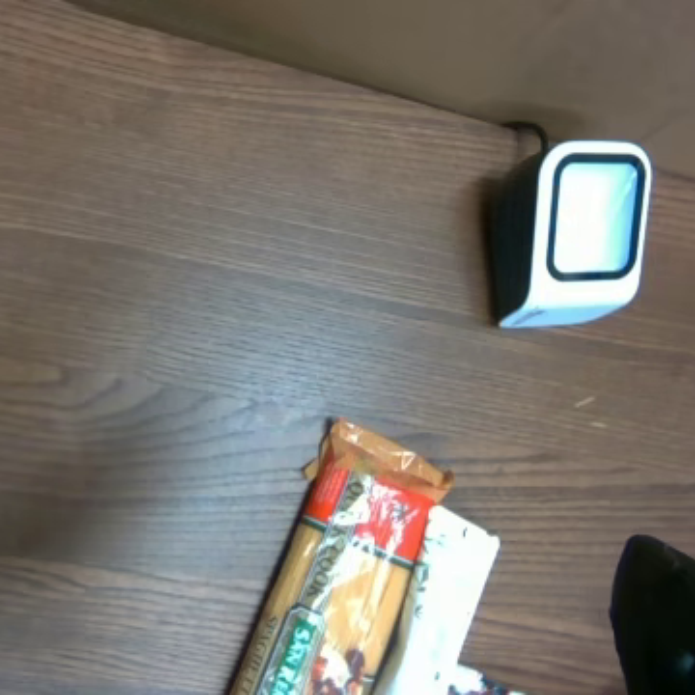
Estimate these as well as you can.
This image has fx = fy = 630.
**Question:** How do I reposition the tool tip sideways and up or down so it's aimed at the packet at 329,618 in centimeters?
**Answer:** Right by 3.6 centimetres / down by 25.9 centimetres.

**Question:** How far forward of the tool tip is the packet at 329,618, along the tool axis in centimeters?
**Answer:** 21.4 centimetres.

